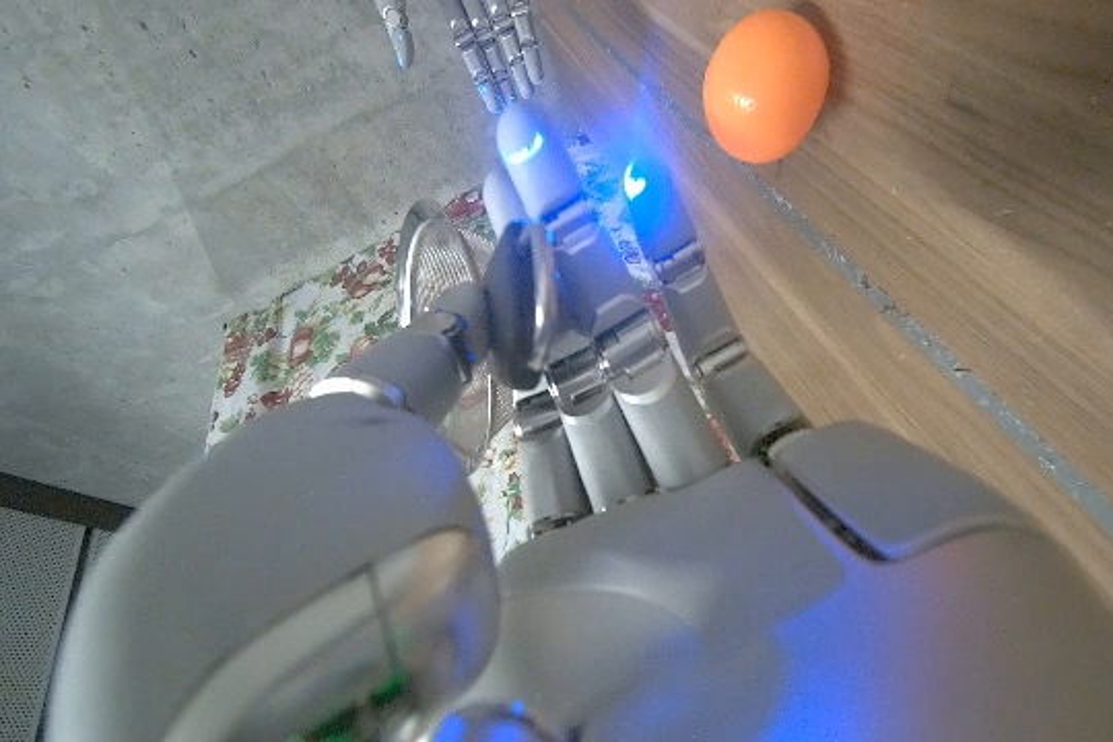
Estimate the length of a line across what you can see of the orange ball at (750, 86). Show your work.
Actual span ≈ 7.0 cm
Edge pixels: (703, 86), (827, 86)
Span in the image = 827 - 703 = 124 px
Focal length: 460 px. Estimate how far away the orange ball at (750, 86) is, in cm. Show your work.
Depth = focal length * actual span / span in the image = 460 * 7.0 / 124 = 26.0 cm
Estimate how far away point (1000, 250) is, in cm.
23.1
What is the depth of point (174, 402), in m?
1.089
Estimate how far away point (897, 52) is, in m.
0.234
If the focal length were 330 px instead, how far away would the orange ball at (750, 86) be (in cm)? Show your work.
Depth = focal length * actual span / span in the image = 330 * 7.0 / 124 = 18.6 cm
